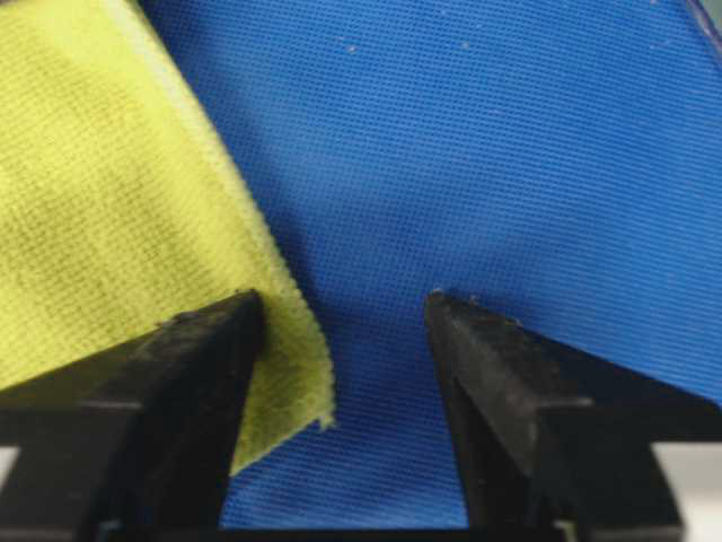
pixel [77, 137] depth: 152 mm.
pixel [197, 342] distance from lens: 116 mm.
depth reading for pixel [232, 217]: 150 mm.
measured depth of pixel [565, 250]: 166 mm.
